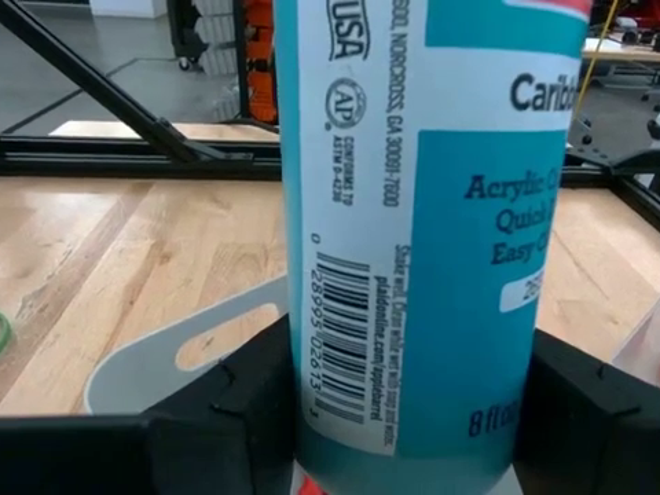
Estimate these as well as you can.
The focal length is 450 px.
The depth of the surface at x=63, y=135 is 60.8 cm.
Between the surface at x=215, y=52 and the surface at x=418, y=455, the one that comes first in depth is the surface at x=418, y=455.
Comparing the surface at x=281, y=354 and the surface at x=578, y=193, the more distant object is the surface at x=578, y=193.
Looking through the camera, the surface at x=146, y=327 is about 31.7 cm away.
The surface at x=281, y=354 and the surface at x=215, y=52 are 266.0 cm apart.
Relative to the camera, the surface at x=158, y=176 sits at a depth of 50.8 cm.
